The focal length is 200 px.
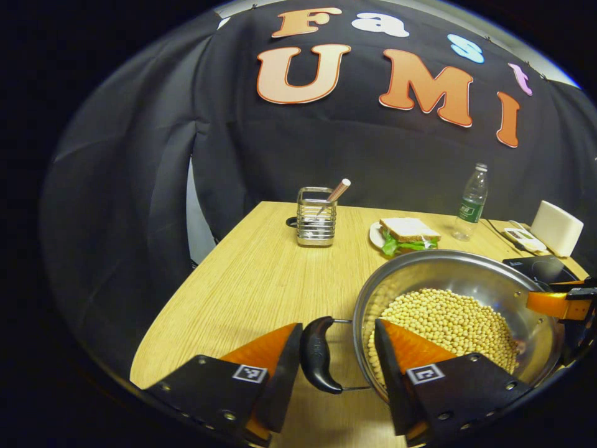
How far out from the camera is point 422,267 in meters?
0.210

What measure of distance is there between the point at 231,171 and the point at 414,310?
73.1 centimetres

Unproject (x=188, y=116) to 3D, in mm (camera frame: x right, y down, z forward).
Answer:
(-436, -442, 549)

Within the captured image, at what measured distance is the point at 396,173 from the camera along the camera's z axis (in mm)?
578

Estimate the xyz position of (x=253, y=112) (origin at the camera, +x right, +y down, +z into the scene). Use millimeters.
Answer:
(-182, -447, 595)

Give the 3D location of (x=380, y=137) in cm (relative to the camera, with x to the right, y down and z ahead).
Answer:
(24.8, -31.9, 53.7)

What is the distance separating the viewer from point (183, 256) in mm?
659

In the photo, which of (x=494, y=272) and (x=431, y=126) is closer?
(x=494, y=272)

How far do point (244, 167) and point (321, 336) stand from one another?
71.1 centimetres

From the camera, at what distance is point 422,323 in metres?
0.169

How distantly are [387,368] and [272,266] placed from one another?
9.81 inches

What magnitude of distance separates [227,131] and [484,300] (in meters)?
0.892

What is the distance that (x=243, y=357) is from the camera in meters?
0.083

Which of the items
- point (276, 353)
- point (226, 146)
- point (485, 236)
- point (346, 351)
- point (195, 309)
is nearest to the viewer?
point (276, 353)

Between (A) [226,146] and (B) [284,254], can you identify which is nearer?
(B) [284,254]

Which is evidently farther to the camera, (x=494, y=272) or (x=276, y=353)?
(x=494, y=272)

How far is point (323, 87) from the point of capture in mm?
500

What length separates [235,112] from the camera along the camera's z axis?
1.996 ft

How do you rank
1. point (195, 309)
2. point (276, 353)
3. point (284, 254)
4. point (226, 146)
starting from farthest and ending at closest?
point (226, 146) → point (284, 254) → point (195, 309) → point (276, 353)

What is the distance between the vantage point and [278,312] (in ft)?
0.699

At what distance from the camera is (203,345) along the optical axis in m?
0.156

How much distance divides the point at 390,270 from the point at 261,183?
62.3 centimetres

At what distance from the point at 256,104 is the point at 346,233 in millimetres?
594
